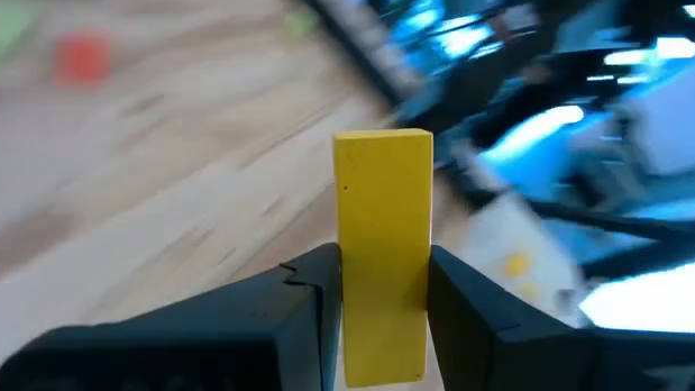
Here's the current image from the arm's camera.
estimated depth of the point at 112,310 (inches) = 10.1
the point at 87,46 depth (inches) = 13.5
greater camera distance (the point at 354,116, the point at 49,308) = point at 354,116
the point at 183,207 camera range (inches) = 12.8
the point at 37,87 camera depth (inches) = 11.7
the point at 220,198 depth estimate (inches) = 13.9
